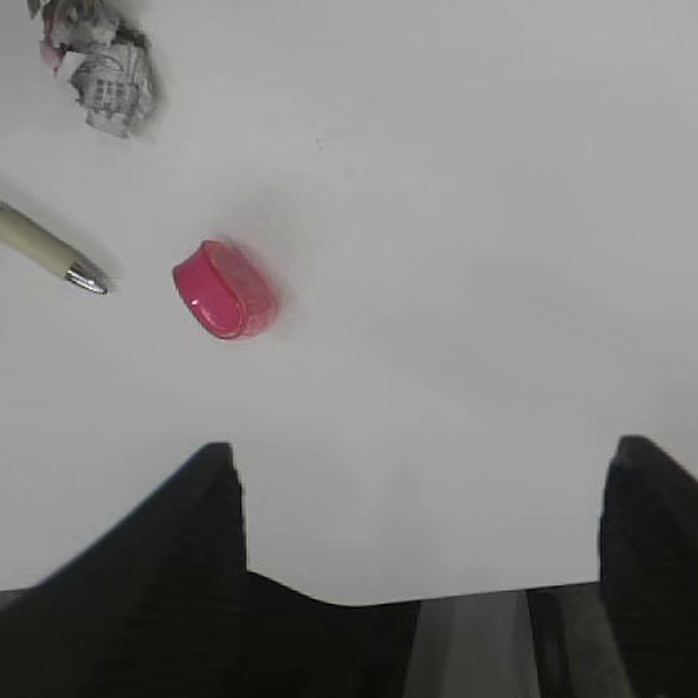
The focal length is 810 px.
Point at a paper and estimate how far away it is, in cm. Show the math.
Position in the image: (96, 55)
Endpoints: (55, 71), (123, 24)
Size in pixels = sqrt((123 - 55)^2 + (71 - 24)^2) = 83 px
Real size ≈ 3.3 cm
Distance from the camera = focal length * real size / size in pixels = 810 * 3.3 / 83 = 32.2 cm
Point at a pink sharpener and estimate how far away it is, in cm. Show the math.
Position in the image: (220, 286)
Endpoints: (192, 254), (260, 331)
Size in pixels = sqrt((260 - 192)^2 + (331 - 254)^2) = 103 px
Real size ≈ 3.8 cm
Distance from the camera = focal length * real size / size in pixels = 810 * 3.8 / 103 = 29.9 cm
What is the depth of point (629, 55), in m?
0.304
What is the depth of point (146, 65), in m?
0.326
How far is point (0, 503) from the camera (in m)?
0.359
